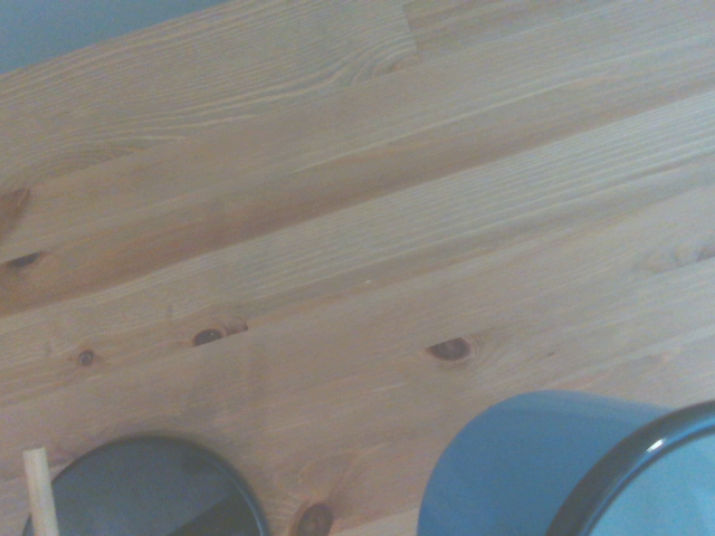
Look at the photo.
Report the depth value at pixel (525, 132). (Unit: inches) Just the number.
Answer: 17.8
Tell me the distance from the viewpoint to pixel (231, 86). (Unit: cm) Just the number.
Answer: 46.7
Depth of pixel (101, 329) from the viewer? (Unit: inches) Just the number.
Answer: 17.6
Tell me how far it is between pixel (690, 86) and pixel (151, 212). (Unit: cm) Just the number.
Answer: 37.0
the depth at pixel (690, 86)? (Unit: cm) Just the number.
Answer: 45.3
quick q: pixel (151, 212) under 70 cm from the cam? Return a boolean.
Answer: True
